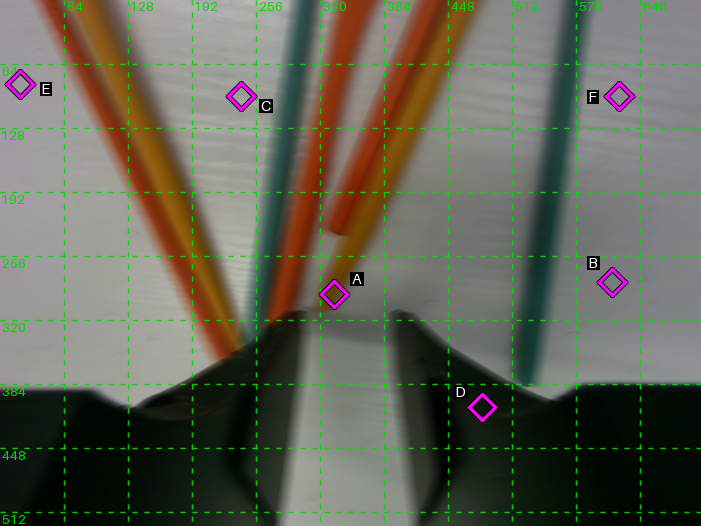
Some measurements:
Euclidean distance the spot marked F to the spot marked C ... 4.3 inches
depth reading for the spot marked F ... 4.8 inches
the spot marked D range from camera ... 2.7 inches
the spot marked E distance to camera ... 5.3 inches
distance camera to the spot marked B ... 5.6 inches
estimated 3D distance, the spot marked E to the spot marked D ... 6.3 inches
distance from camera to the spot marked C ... 5.1 inches
